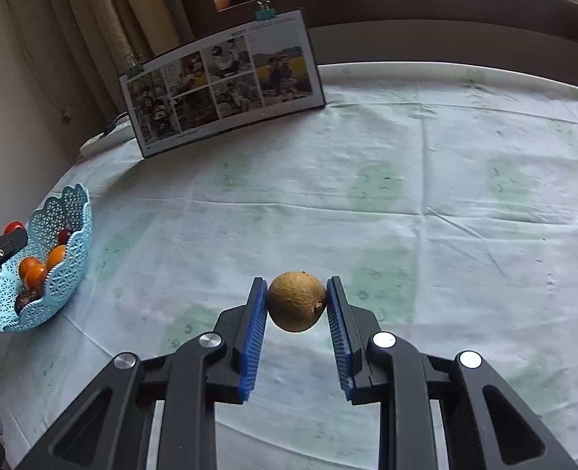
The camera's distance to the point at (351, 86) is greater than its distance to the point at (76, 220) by 0.069 meters.
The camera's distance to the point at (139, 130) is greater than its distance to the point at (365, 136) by 0.098 meters.
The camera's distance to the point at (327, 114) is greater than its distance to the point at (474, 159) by 0.117 meters.
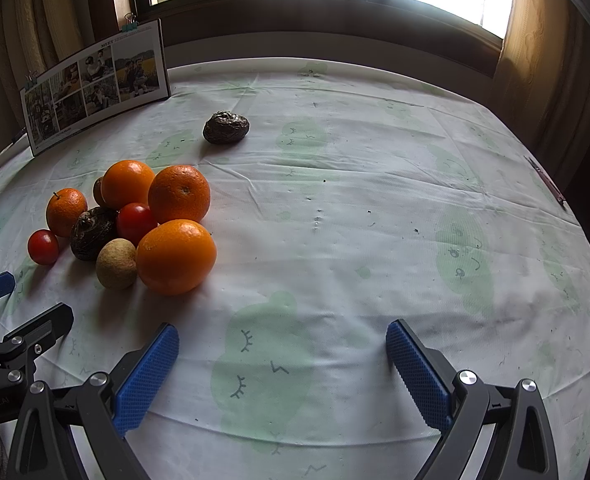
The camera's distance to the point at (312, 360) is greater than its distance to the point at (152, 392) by 0.030 meters.
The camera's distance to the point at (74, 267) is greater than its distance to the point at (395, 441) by 0.049 meters.
